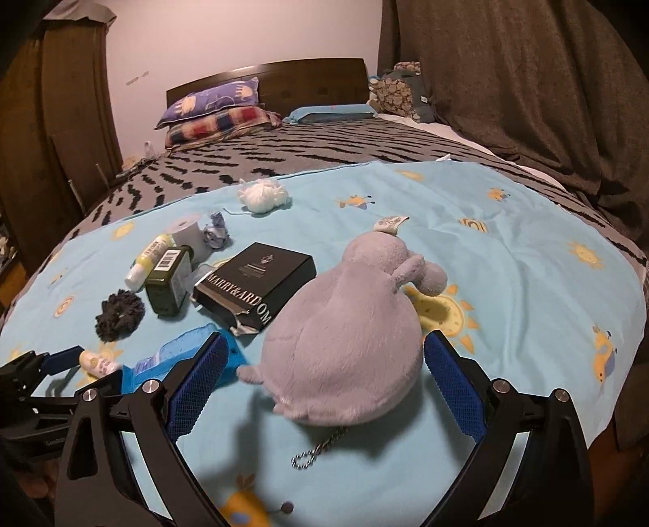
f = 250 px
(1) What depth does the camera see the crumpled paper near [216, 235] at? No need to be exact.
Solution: approximately 10 in
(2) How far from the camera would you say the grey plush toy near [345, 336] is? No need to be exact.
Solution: approximately 4 in
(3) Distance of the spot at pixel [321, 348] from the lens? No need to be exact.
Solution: approximately 4 in
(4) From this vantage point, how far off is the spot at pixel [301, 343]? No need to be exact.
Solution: approximately 4 in
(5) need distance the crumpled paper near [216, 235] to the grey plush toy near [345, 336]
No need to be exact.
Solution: approximately 9 in
